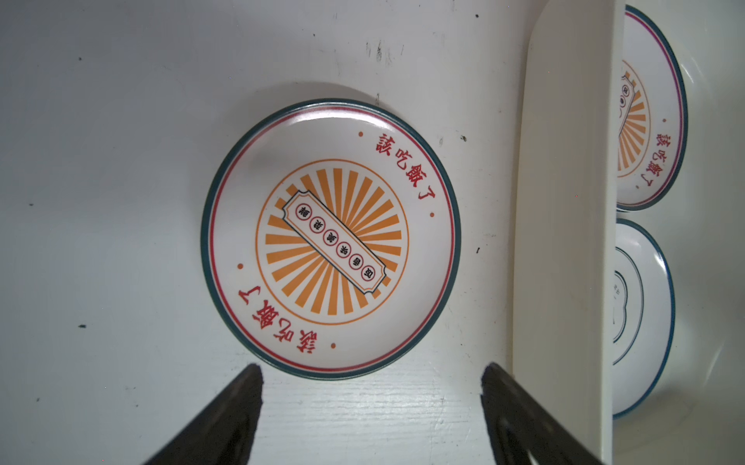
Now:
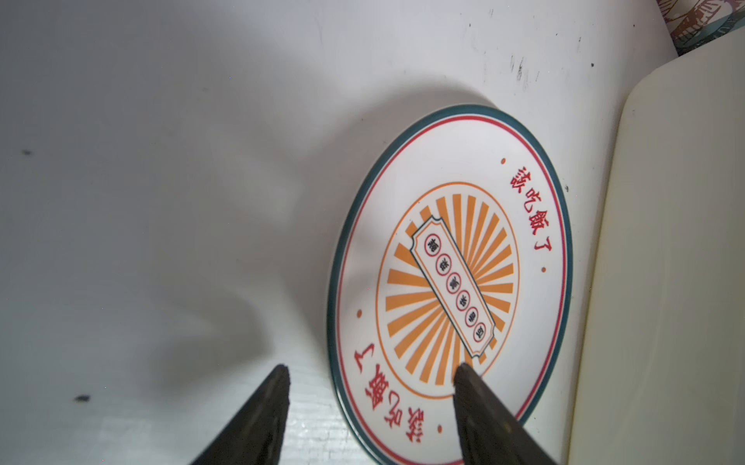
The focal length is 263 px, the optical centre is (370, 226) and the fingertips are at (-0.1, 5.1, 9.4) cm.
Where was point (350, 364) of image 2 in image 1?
[234, 299]
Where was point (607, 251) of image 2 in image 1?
[520, 186]
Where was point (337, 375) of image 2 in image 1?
[221, 307]
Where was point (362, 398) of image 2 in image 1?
[249, 321]
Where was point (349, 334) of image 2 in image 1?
[230, 280]
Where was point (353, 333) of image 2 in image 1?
[235, 279]
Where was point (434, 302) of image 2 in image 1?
[314, 253]
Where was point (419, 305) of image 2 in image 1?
[299, 257]
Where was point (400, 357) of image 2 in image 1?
[289, 295]
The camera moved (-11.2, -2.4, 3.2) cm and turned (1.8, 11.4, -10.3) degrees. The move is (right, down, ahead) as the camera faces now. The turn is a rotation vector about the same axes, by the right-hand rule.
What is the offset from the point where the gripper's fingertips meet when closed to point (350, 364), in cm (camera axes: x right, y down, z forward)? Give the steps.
Match in image 1: (234, 299)
Lens distortion: small
With the camera's turn undone = (234, 299) rotated by (-1.8, -11.4, 10.3) degrees = (143, 285)
Disparity in x = 143 - 350 = -207 px
Pixels from centre = 143 - 370 = -227 px
Depth = (focal length × move right - pixels from centre × move ahead) / disparity = (263 × (-11.2) - (-227) × 3.2) / (-207) = (-2945.6 - (-726.4)) / (-207) = -2219.2 / (-207) = 10.7 cm
Right of the camera ≈ -0.8 cm
Down from the camera ≈ 5.2 cm
From the fingertips = (right, down, depth) - fingertips = (-0.8, 5.2, 10.7) - (-0.1, 5.1, 9.4) = (-0.7, 0.1, 1.3) cm
Between the fingers? maybe
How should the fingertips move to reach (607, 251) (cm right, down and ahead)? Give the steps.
Match in image 1: (520, 186)
Lens distortion: small
With the camera's turn undone = (520, 186) rotated by (-1.8, -11.4, 10.3) degrees = (460, 218)
Disparity in x = 460 - 607 = -147 px
Pixels from centre = 460 - 370 = 90 px
Depth = (focal length × move right - pixels from centre × move ahead) / disparity = (263 × (-11.2) - 90 × 3.2) / (-147) = (-2945.6 - 288) / (-147) = -3233.6 / (-147) = 22.0 cm
Right of the camera ≈ 19.9 cm
Down from the camera ≈ 1.9 cm
From the fingertips = (right, down, depth) - fingertips = (19.9, 1.9, 22.0) - (-0.1, 5.1, 9.4) = (20.0, -3.2, 12.6) cm
Between the fingers? no
